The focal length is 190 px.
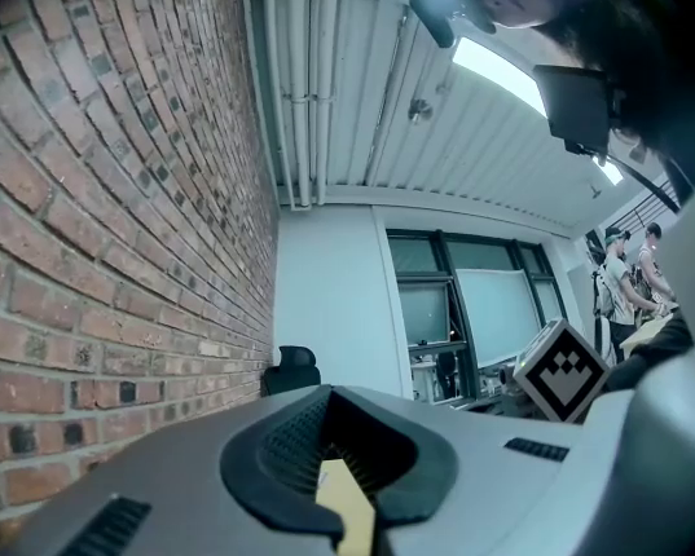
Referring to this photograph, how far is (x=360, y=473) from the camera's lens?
68 millimetres

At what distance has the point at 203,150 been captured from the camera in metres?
0.476

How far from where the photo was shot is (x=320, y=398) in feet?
0.293

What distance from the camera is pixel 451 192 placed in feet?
7.795

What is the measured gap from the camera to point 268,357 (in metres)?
1.249

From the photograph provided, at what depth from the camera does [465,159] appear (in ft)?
6.245

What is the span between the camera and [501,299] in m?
2.410

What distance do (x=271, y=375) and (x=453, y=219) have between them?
2.762 meters

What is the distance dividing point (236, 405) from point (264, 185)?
1.407 metres

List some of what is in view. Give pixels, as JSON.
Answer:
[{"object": "ceiling light", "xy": [500, 75]}]

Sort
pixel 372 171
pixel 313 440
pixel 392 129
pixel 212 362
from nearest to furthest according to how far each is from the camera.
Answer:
pixel 313 440, pixel 212 362, pixel 392 129, pixel 372 171

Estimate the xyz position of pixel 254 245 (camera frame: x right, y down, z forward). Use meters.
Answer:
(-0.543, -0.202, 1.069)

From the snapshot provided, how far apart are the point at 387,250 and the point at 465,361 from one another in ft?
5.093

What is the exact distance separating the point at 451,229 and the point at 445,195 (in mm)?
503

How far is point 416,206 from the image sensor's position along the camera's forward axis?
225.6cm

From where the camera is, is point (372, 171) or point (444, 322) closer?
point (372, 171)

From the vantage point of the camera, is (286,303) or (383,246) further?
(383,246)

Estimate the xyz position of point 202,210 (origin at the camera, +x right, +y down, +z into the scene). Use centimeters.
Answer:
(-44.9, -22.4, 50.7)
